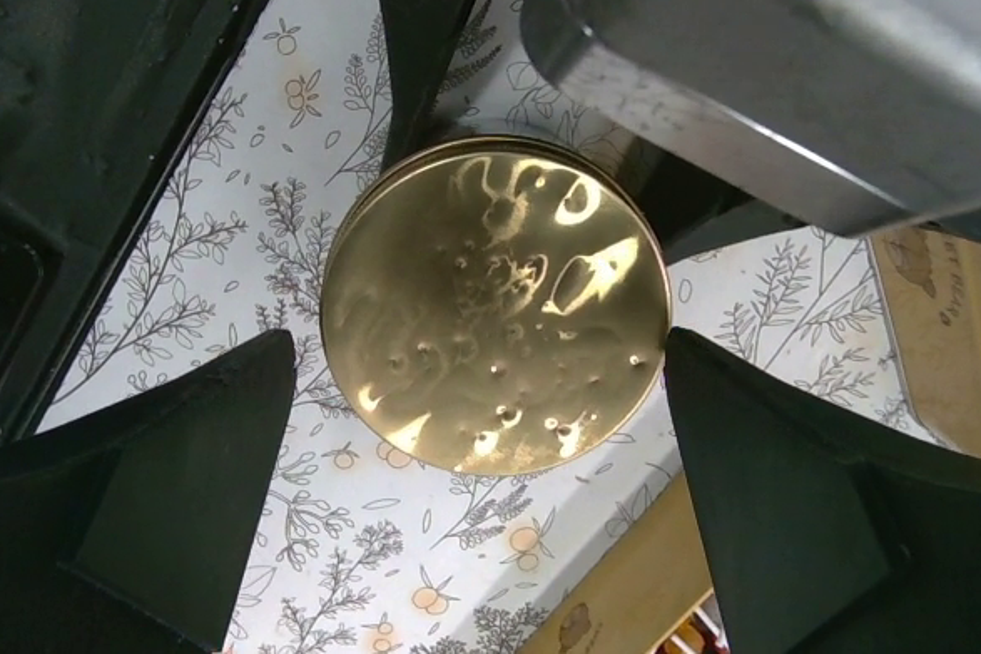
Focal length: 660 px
Sideways move to line up with the tan box at column 946, row 285, please. In inches, please.
Right: 5.3 in.

Report fingertip-to-gold lid at column 497, row 293 range. In inches, please.
0.5 in.

2 in forward along the gripper axis — would that still leave it short of the tan box at column 946, row 285? True or false?
False.

